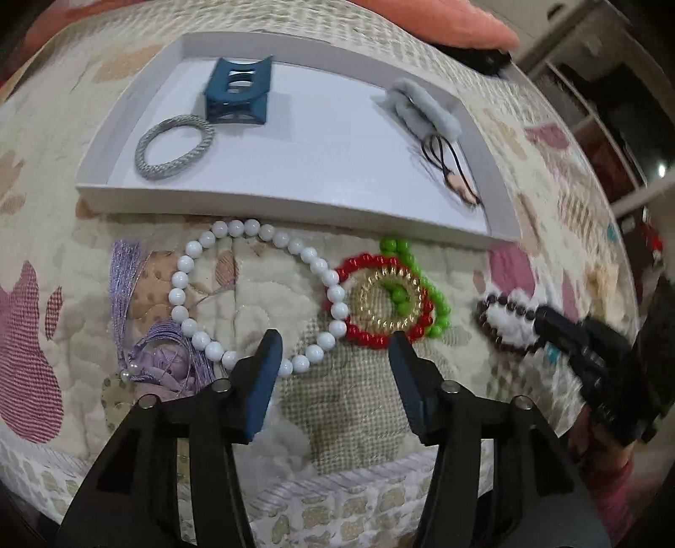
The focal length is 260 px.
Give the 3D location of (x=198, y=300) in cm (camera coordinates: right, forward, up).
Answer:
(-7.3, 12.6, -1.3)

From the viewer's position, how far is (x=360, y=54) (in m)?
0.203

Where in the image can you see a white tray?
(105, 189)

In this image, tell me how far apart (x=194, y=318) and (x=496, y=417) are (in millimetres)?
141

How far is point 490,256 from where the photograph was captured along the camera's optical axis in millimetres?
217

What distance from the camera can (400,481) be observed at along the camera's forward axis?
125 mm

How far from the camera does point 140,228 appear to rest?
0.124 m

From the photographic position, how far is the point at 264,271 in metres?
0.142

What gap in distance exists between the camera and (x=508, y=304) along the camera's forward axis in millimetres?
168

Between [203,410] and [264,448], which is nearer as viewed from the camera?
[203,410]

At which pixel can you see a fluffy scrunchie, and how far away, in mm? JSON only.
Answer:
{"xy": [426, 105], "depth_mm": 196}

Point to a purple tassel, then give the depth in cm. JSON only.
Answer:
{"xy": [122, 287], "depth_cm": 11.1}

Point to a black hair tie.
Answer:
[446,168]

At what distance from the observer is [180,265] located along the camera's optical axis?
4.97 inches

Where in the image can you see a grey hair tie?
[175,147]

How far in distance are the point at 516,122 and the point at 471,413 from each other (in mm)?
655

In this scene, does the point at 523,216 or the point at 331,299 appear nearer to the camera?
the point at 331,299

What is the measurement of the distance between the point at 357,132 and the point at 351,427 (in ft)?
0.722

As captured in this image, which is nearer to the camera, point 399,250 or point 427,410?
point 427,410

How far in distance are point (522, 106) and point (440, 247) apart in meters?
0.602

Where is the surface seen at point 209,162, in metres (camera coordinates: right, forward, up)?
(-0.082, 0.147, 0.075)

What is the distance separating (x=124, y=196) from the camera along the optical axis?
0.333ft

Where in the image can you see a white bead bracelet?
[182,269]
